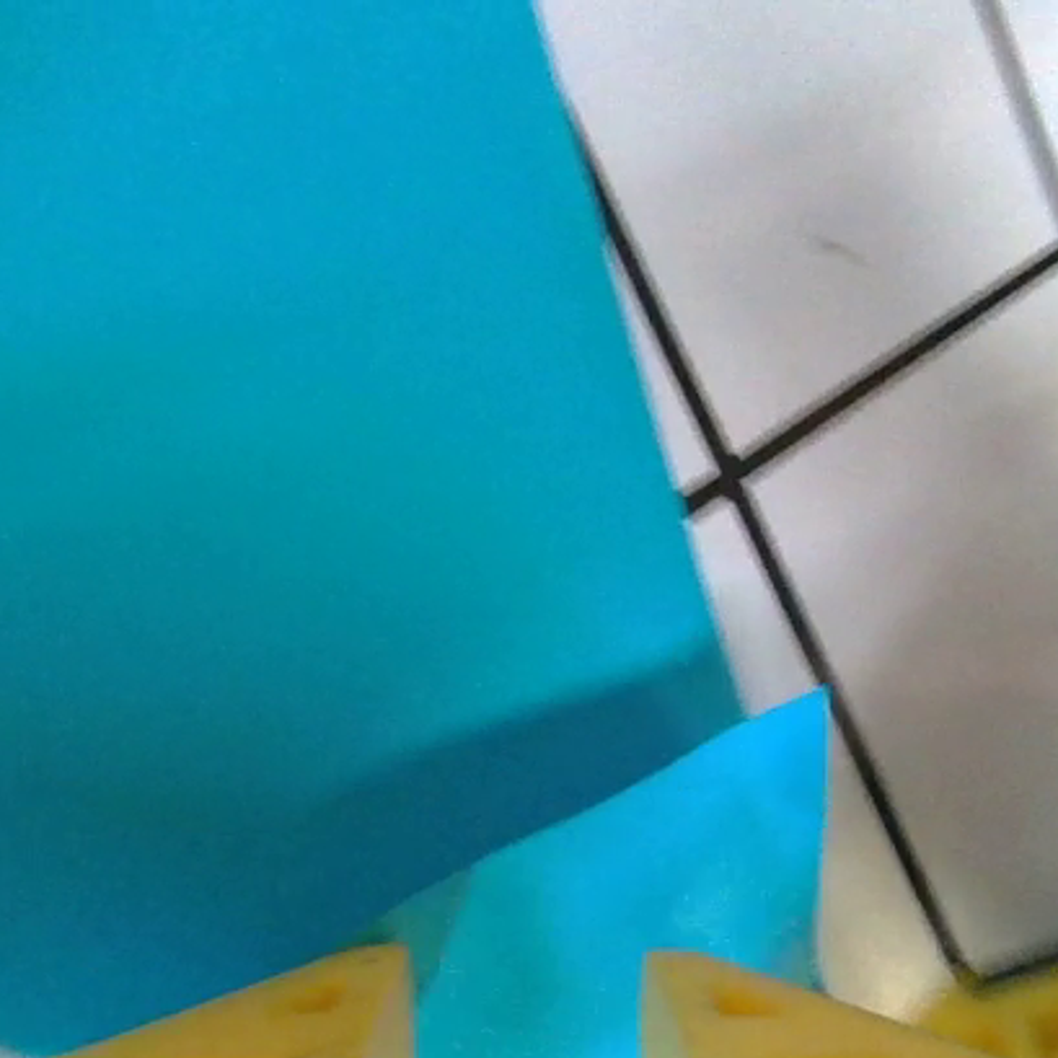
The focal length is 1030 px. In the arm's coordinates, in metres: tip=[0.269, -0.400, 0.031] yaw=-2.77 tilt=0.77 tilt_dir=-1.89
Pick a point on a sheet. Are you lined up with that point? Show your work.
Sheet: pixel (203, 469)
Going straight down, the gripper lands at: (430, 961)
Error right in the image ~ -0.025 m
Error up in the image ~ 0.051 m
Image right, in the arm's axes = (cos(yaw), sin(yaw)) = (cos(-2.77), sin(-2.77)) = (-0.932, -0.363)
Image up, in the arm's axes = (-sin(yaw), cos(yaw)) = (0.363, -0.932)
Move = error right * image right + error up * image up = -0.025 * (-0.932, -0.363) + 0.051 * (0.363, -0.932) = (0.042, -0.038) m
Goal = tip + move = (0.269, -0.400) + (0.042, -0.038) = (0.311, -0.438) m
Length of the move = sqrt(0.042**2 + (-0.038)**2) = 0.057 m
Lined up (within 0.02 m)? 0.057 >= 0.02, so no
